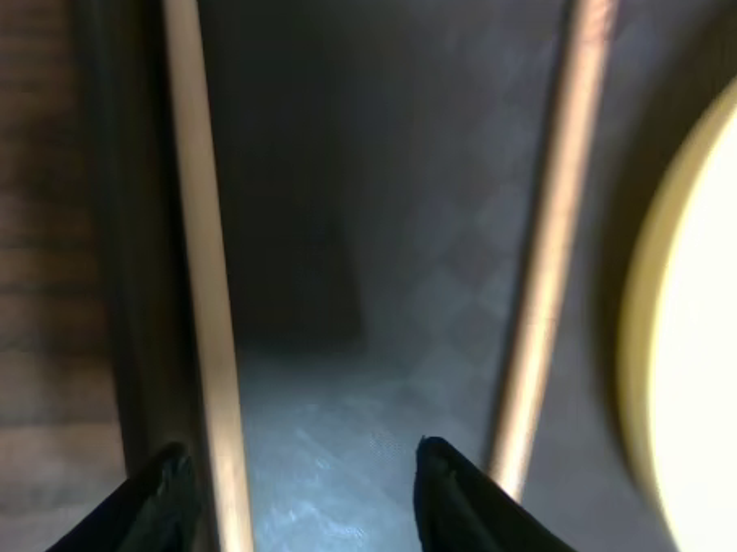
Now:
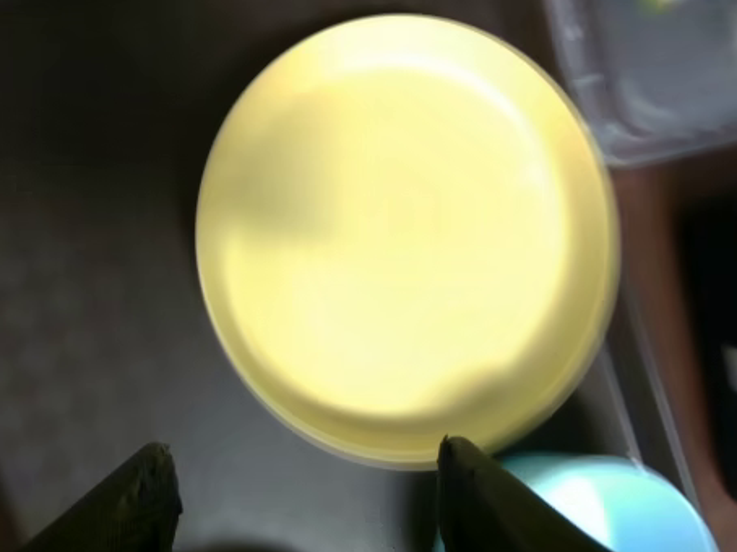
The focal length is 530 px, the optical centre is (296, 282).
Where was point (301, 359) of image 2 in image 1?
[713, 450]
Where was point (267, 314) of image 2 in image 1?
[691, 368]
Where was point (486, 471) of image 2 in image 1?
on the gripper
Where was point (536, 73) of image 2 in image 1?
out of view
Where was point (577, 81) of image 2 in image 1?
out of view
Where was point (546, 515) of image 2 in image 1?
on the gripper
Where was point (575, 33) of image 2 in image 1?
out of view
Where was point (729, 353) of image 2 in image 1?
out of view
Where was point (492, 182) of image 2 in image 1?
out of view
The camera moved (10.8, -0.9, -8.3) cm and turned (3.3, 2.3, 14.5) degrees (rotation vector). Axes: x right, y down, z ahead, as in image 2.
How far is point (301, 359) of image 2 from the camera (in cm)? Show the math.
In image 1: (713, 450)
Lens distortion: small
Without the rotation = (713, 450) rotated by (-3.3, -2.3, -14.5) degrees = (717, 372)
Disparity in x = 717 - 301 = 416 px
Pixels from centre = 717 - 296 = 421 px
Depth = (focal length * move right - pixels from centre * move ahead) / disparity = (530 * 10.8 - 421 * (-8.3)) / 416 = (5724 - (-3494.3)) / 416 = 9218.3 / 416 = 22.2 cm
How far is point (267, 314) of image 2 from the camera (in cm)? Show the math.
In image 1: (691, 368)
Lens distortion: small
Without the rotation = (691, 368) rotated by (-3.3, -2.3, -14.5) degrees = (673, 299)
Disparity in x = 673 - 267 = 406 px
Pixels from centre = 673 - 296 = 377 px
Depth = (focal length * move right - pixels from centre * move ahead) / disparity = (530 * 10.8 - 377 * (-8.3)) / 406 = (5724 - (-3129.1)) / 406 = 8853.1 / 406 = 21.8 cm
